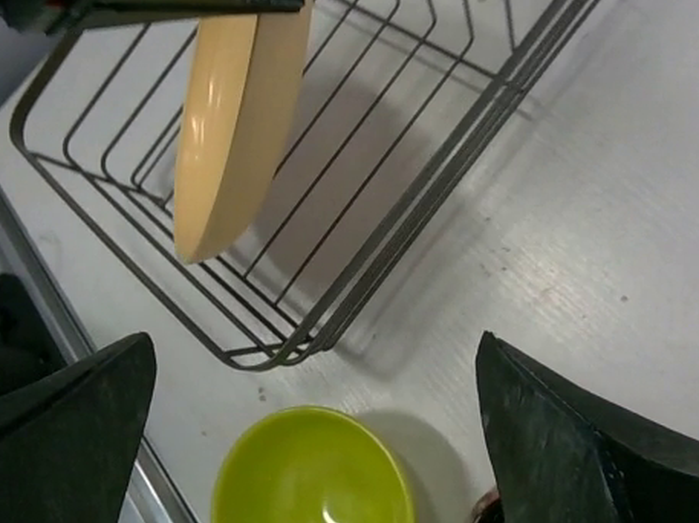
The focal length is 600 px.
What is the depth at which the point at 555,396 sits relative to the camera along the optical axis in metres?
0.100

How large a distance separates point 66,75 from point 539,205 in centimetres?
42.7

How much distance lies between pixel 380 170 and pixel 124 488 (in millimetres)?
300

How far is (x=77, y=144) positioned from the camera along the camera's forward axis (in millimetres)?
505

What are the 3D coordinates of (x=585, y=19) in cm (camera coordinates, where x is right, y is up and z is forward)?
(14.5, 14.9, 37.4)

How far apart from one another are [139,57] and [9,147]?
0.151 metres

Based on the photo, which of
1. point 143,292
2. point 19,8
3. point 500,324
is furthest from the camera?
point 143,292

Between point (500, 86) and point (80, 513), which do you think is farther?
point (500, 86)

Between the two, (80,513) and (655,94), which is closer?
(80,513)

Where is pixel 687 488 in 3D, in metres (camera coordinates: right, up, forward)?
(0.033, -0.022, 0.059)

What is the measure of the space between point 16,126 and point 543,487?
0.390 m

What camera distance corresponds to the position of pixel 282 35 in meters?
0.229

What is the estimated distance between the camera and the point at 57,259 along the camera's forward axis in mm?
481

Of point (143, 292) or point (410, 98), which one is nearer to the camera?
point (410, 98)

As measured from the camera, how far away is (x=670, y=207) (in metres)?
0.330

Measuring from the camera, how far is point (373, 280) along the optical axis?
0.372 metres

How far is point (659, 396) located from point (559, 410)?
0.253 meters

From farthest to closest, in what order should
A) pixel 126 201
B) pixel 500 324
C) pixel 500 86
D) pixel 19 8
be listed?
pixel 126 201
pixel 500 86
pixel 500 324
pixel 19 8

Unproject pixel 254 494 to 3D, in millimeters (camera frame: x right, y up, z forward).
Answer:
(-53, -130, 329)

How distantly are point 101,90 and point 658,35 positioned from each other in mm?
421

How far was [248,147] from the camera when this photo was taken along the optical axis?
239mm

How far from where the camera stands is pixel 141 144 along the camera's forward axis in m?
0.478

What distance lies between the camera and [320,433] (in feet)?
1.057
